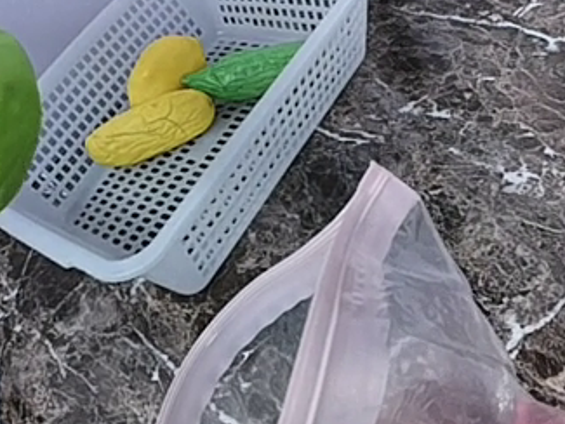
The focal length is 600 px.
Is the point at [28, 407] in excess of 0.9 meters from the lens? no
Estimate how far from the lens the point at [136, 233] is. around 0.496 meters
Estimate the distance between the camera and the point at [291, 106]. around 0.424 meters
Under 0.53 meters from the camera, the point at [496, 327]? yes
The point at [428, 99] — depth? around 0.481 meters
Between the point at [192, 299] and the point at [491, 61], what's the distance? around 0.319 meters
